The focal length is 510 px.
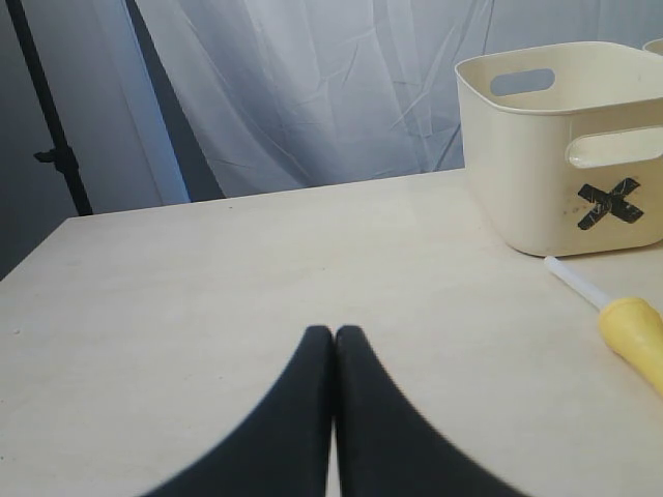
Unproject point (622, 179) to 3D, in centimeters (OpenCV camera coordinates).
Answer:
(23.9, -3.8, 42.2)

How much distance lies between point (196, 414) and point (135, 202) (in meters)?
0.768

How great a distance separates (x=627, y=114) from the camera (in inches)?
15.38

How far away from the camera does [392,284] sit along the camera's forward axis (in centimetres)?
47.1

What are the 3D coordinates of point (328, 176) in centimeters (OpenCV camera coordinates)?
(-0.3, -8.7, 90.2)

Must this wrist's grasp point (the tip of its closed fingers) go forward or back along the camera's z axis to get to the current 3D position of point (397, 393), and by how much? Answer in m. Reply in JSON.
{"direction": "back", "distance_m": 0.033}

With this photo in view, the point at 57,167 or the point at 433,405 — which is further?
the point at 57,167

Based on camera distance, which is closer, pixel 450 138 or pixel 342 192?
pixel 342 192

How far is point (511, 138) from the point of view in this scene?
0.430 meters

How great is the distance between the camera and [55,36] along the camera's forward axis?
0.892m

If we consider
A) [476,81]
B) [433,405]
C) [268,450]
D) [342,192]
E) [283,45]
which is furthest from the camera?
[283,45]

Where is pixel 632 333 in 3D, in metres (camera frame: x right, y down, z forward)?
(0.195, 0.070, 0.333)

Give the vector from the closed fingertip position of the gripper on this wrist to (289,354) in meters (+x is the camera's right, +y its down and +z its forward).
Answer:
(-0.035, 0.072, 0.289)

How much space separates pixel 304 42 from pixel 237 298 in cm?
46.0

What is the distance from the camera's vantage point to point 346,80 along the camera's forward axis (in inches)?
31.48

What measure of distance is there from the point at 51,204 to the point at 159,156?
0.217 metres

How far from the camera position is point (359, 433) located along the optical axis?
2.90 inches

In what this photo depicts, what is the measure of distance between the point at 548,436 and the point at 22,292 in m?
0.533

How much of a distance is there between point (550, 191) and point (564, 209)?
0.022 meters

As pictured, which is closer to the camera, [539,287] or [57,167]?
[539,287]

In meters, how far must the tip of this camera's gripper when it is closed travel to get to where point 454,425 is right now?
0.242

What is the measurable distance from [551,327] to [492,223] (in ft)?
0.490

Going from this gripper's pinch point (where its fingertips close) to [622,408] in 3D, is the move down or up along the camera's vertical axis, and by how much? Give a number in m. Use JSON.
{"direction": "down", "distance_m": 0.082}

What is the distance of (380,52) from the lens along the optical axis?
769mm

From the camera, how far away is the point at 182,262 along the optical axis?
56.7 cm

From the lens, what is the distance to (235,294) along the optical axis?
496 mm

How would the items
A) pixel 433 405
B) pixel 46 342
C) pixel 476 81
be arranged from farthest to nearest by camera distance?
pixel 476 81 > pixel 46 342 > pixel 433 405
